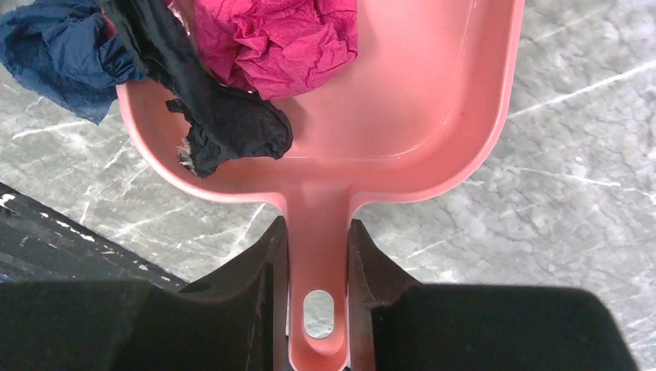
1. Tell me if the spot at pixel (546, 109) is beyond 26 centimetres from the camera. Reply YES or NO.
NO
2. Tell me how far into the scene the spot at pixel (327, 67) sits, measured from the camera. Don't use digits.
eleven centimetres
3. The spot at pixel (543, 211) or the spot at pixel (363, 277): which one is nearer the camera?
the spot at pixel (363, 277)
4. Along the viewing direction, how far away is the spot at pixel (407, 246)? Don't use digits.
twenty-four centimetres
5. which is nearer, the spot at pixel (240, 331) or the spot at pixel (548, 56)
the spot at pixel (240, 331)
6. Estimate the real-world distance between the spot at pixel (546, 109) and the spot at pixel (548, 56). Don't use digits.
three centimetres
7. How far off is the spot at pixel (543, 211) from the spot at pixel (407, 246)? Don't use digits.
ten centimetres
